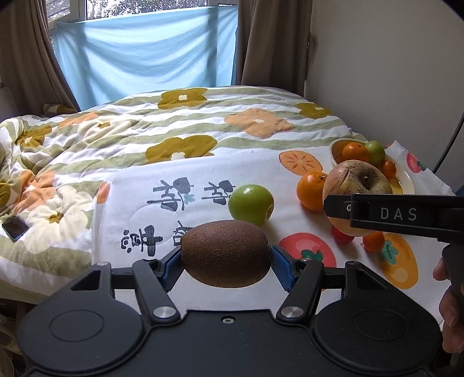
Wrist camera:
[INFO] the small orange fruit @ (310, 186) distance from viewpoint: 0.280m.
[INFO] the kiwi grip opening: 0.053m.
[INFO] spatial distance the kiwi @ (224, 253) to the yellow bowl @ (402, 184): 0.433m.
